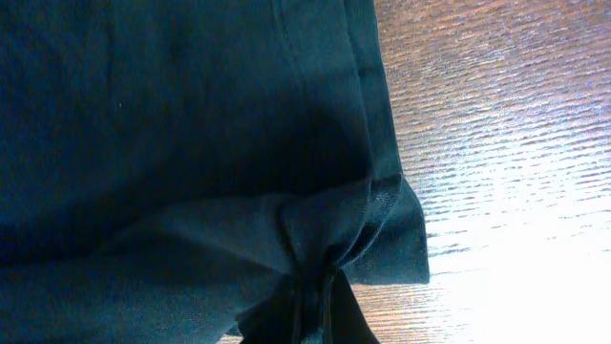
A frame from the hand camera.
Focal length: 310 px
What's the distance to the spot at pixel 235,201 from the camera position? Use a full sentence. The spot at pixel 235,201 is at a depth of 14.1cm.
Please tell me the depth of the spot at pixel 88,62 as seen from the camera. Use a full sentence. Relative to the camera, the spot at pixel 88,62 sits at a depth of 12.5cm.
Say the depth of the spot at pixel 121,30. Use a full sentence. The camera sees the spot at pixel 121,30 at a depth of 11.5cm.
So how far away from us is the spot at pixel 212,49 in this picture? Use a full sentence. The depth of the spot at pixel 212,49 is 11.2cm.
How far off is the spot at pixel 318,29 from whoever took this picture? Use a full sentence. Seen from the camera, the spot at pixel 318,29 lies at a depth of 10.5cm.
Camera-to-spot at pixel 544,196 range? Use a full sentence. From where the picture was taken, the spot at pixel 544,196 is about 12.0cm away.
